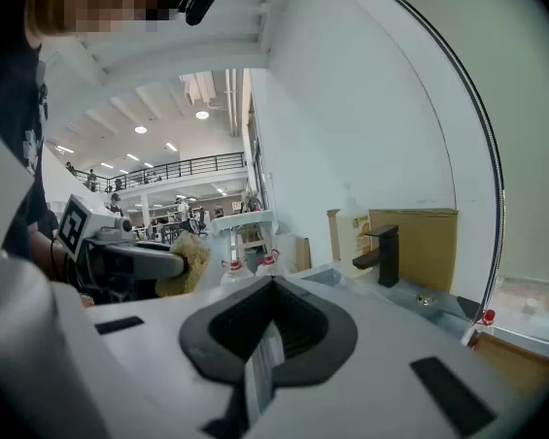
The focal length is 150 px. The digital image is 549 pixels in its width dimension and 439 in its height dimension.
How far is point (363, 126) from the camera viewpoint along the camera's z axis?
43.9cm

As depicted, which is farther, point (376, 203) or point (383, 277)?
point (376, 203)

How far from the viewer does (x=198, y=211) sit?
5.291m

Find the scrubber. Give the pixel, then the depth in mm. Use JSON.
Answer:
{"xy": [189, 260], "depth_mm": 149}

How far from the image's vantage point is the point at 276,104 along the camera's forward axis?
1279 millimetres

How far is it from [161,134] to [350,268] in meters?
6.922

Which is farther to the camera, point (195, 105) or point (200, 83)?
point (195, 105)

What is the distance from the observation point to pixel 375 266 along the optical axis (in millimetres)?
450

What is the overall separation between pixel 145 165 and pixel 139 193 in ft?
4.597

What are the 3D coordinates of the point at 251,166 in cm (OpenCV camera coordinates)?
(-86.7, -194.6, 515.3)

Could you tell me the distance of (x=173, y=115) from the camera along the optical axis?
4.137m

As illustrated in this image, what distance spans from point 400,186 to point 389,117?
229 mm

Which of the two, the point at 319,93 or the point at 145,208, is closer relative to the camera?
the point at 319,93

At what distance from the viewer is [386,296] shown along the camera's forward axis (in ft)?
1.002

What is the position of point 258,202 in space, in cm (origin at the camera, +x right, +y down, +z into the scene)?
(-48.8, -53.0, 454.1)

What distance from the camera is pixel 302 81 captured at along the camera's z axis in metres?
0.723

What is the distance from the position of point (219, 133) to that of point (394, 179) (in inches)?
254.04

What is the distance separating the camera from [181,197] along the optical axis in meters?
5.527
